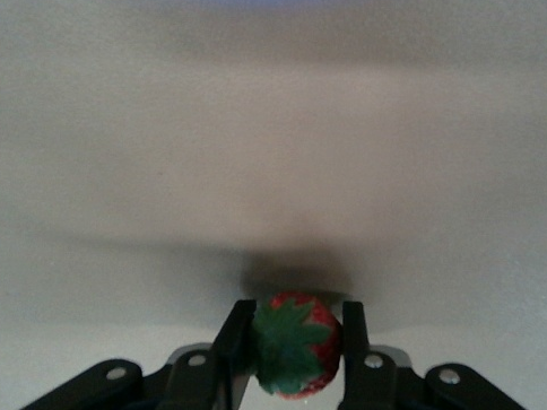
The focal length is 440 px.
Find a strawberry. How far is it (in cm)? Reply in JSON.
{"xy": [295, 330], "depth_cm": 13.5}
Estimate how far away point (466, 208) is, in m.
0.14
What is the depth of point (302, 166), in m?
0.13
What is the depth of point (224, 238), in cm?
14.2
